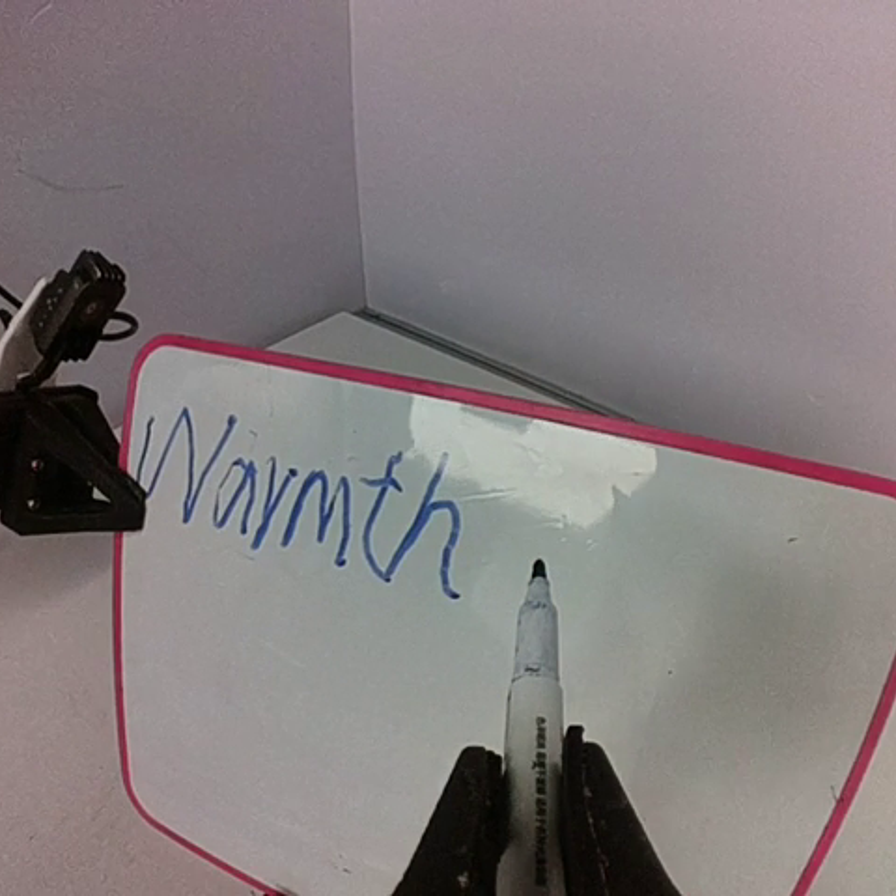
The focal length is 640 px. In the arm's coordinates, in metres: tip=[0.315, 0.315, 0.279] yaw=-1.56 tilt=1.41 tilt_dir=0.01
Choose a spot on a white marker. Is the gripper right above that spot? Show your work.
White marker: at (531, 863)
Where the gripper would land: (540, 770)
Offset right in the image: about -0.001 m
Offset up in the image: about -0.019 m
Image right, in the arm's axes = (cos(yaw), sin(yaw)) = (cos(-1.56), sin(-1.56)) = (0.011, -1.000)
Image up, in the arm's axes = (-sin(yaw), cos(yaw)) = (1.000, 0.011)
Move = offset right * image right + offset up * image up = -0.001 * (0.011, -1.000) + (-0.019) * (1.000, 0.011) = (-0.019, 0.001) m
Goal = tip + move = (0.315, 0.315) + (-0.019, 0.001) = (0.296, 0.316) m
Distance to move = sqrt((-0.019)^2 + 0.001^2) = 0.019 m
Lined up (within 0.02 m)? 0.019 < 0.02, so yes
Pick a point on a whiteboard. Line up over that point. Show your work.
Whiteboard: at (320, 583)
Where the gripper would land: (540, 770)
Offset right in the image: about -0.081 m
Offset up in the image: about 0.121 m
Image right, in the arm's axes = (cos(yaw), sin(yaw)) = (cos(-1.56), sin(-1.56)) = (0.011, -1.000)
Image up, in the arm's axes = (-sin(yaw), cos(yaw)) = (1.000, 0.011)
Move = offset right * image right + offset up * image up = -0.081 * (0.011, -1.000) + 0.121 * (1.000, 0.011) = (0.120, 0.082) m
Goal = tip + move = (0.315, 0.315) + (0.120, 0.082) = (0.435, 0.397) m
Distance to move = sqrt(0.120^2 + 0.082^2) = 0.145 m
Lined up already (within 0.02 m)? 0.145 >= 0.02, so no
